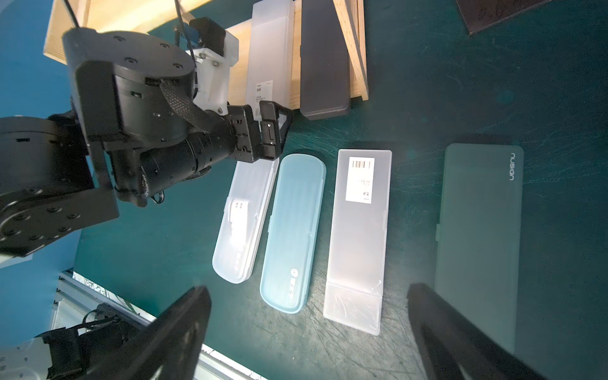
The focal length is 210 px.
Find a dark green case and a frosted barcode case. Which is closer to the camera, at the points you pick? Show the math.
Dark green case: at (480, 220), depth ≈ 23.3 cm
Frosted barcode case: at (357, 239), depth ≈ 27.7 cm
Compare the depths: 23.3 < 27.7
Answer: dark green case
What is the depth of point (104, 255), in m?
0.525
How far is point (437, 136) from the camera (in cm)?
27.7
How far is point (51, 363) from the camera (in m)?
0.340
